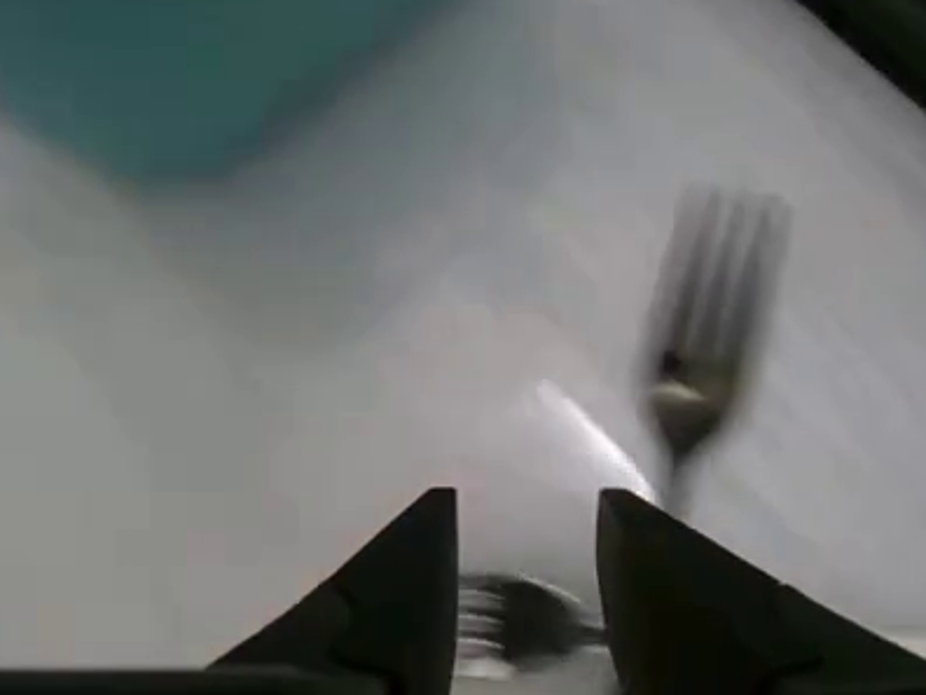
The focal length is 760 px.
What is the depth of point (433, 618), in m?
0.078
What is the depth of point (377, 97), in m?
0.218
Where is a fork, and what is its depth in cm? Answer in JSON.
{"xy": [506, 611], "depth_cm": 18.1}
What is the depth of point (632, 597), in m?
0.088
